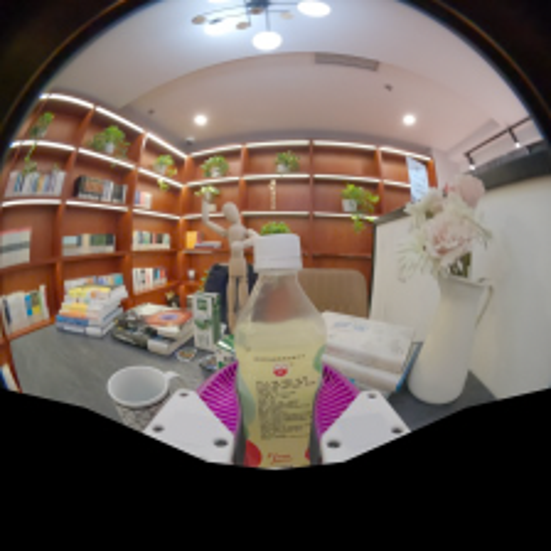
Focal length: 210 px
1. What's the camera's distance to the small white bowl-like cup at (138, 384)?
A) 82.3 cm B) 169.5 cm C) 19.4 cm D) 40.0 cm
C
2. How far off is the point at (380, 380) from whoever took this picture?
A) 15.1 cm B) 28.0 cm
B
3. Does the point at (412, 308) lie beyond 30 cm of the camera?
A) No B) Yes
B
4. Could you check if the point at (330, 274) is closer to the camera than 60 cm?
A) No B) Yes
A
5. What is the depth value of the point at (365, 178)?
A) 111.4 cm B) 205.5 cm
B
